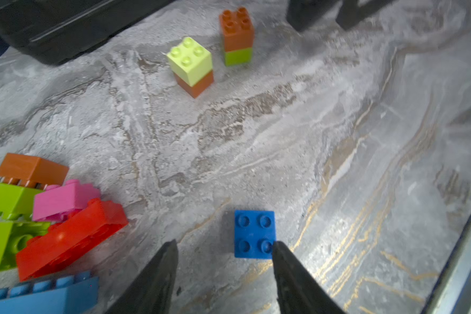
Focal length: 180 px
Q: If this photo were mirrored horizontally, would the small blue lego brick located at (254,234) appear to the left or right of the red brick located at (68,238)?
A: left
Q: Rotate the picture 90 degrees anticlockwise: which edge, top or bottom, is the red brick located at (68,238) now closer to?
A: bottom
